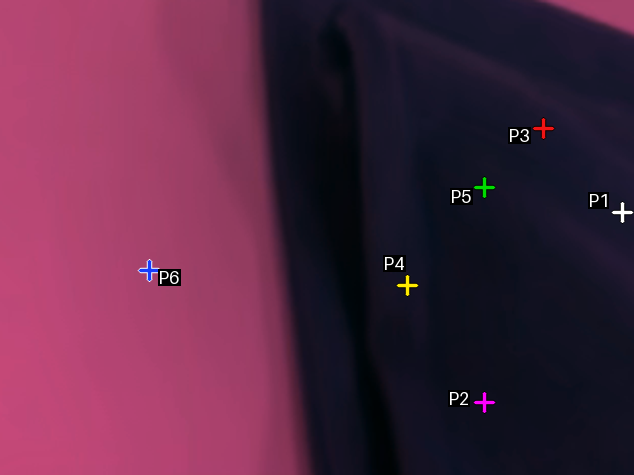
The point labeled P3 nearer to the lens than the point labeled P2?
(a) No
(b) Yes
a
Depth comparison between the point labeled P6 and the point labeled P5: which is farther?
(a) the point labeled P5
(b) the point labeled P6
a
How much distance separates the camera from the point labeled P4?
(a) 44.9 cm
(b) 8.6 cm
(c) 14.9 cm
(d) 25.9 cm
d
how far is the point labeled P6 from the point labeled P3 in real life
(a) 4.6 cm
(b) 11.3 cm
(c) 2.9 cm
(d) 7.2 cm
b
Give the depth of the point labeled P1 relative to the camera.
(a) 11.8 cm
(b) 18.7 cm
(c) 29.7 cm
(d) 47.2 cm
c
